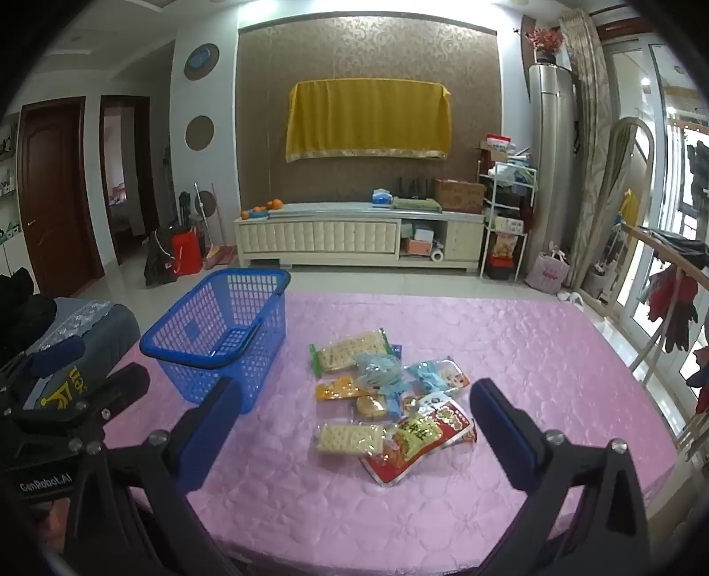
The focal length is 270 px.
<question>Estimate depth: the long white cabinet seen at (355, 235). Give it in meters. Format: JSON</question>
<answer>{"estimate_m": 1.695}</answer>
<question>Do you see a red packet anywhere? Format: JSON</question>
<answer>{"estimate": true}</answer>
